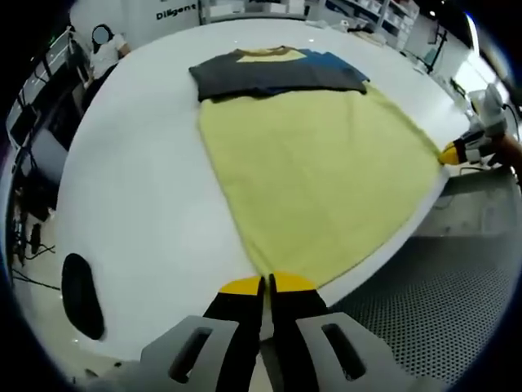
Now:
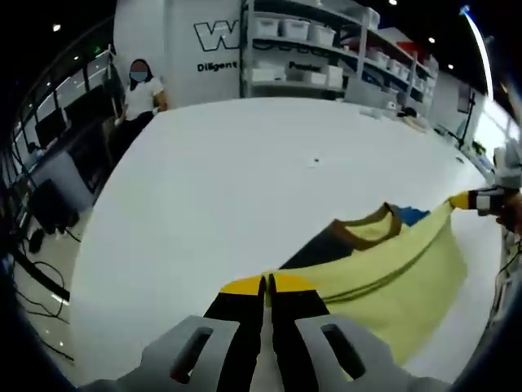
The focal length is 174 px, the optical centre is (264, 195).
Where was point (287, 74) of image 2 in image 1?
[246, 7]
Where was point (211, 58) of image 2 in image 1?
[169, 6]
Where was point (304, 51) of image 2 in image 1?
out of view
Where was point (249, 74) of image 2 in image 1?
[207, 12]
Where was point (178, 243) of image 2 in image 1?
[148, 81]
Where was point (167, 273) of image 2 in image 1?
[140, 91]
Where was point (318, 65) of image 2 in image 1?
out of view
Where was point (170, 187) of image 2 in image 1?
[144, 69]
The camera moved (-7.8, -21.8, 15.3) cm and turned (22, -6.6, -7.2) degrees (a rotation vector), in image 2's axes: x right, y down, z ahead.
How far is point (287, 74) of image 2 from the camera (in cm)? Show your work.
Same point in image 1: (246, 7)
Lens distortion: too large to triangulate
Depth by eye ≈ 207.2 cm
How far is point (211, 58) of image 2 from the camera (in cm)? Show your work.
Same point in image 1: (169, 6)
Lens distortion: too large to triangulate
Depth by eye ≈ 164.8 cm
